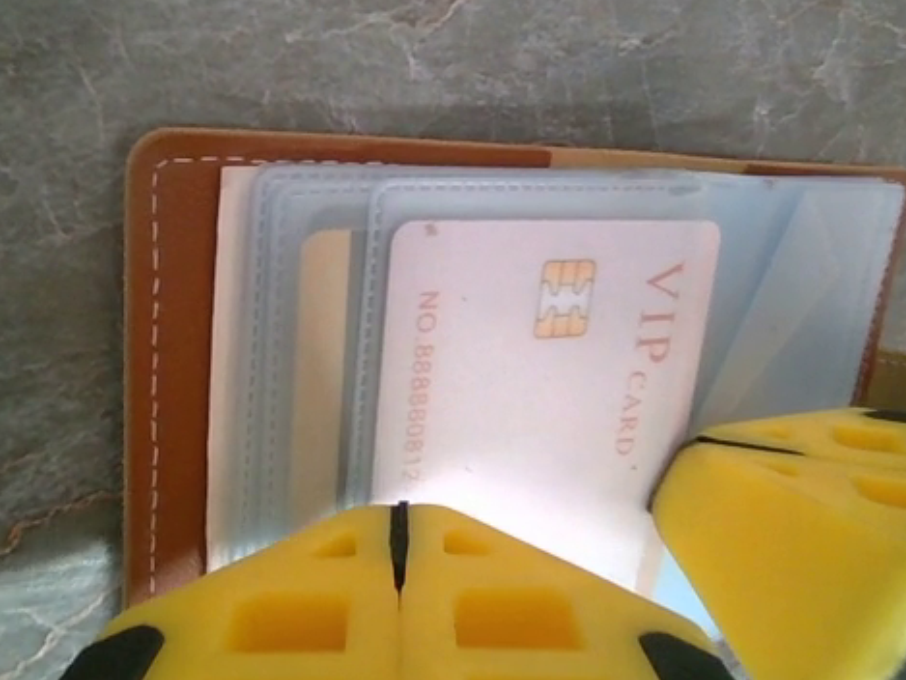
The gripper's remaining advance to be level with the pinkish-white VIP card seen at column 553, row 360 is 0.023 meters.
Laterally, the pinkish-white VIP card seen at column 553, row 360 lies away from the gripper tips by 0.022 meters to the right.
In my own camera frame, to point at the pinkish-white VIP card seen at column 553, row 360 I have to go up.
